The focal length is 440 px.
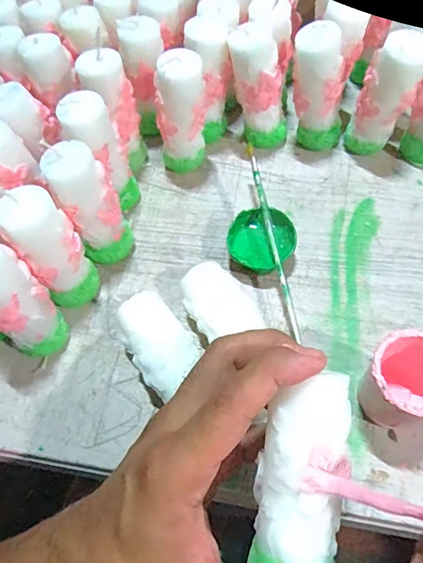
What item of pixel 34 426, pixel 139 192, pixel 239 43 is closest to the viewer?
pixel 34 426

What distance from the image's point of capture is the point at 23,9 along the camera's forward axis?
15.90 inches

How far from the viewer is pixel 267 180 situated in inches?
16.27

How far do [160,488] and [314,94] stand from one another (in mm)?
334

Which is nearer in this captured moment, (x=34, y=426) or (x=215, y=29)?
(x=34, y=426)

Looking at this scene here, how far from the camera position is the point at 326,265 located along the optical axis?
36.3 cm

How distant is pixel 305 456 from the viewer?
0.187 m

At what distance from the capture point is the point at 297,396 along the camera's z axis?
194mm

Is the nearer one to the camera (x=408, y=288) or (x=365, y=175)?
(x=408, y=288)

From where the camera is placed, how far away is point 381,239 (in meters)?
0.370

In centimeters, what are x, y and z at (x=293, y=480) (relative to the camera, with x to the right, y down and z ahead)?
(3.5, 8.5, 18.7)

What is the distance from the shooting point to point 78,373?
33.2 cm

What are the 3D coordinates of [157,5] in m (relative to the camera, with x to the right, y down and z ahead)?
(-0.049, -0.251, 0.400)

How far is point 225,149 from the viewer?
43.8cm

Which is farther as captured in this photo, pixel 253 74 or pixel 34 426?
pixel 253 74

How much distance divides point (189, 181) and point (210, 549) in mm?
311

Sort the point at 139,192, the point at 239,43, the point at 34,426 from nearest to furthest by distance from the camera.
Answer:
the point at 34,426, the point at 239,43, the point at 139,192

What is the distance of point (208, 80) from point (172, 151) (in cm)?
6.7

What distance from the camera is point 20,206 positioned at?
0.282 meters

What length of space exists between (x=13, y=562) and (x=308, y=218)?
32.1 centimetres

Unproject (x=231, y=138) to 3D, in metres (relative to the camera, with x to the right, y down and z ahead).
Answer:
(0.021, -0.145, 0.444)

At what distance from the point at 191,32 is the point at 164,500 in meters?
0.349

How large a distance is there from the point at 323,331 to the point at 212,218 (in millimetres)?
140
